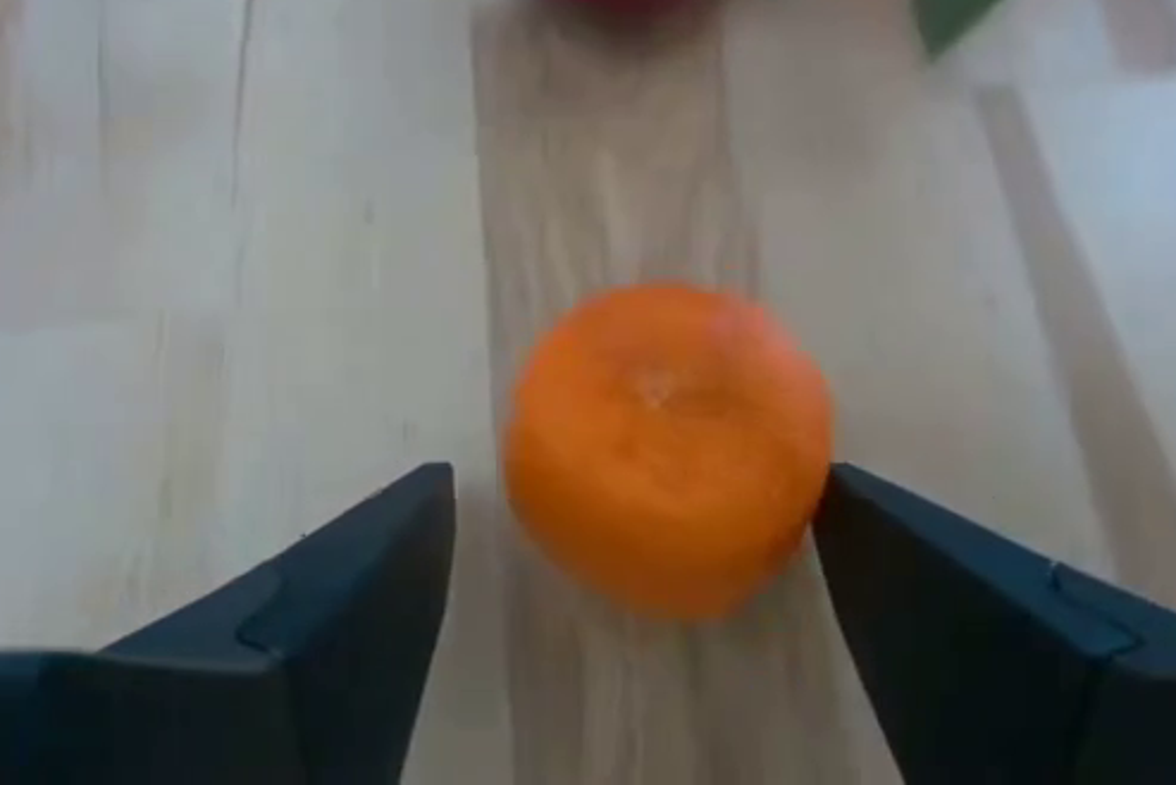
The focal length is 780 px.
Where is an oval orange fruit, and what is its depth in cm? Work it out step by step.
Location: (671, 418)
Opposite edges: (601, 590), (732, 295)
Span in pixels = √((732 − 601)² + (590 − 295)²) = 323 px
Real span ≈ 4.4 cm
Distance = focal length × real span ÷ span in pixels = 780 × 4.4 ÷ 323 = 10.6 cm
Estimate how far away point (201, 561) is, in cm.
12.0
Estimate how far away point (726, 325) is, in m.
0.105
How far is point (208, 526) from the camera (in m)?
0.122
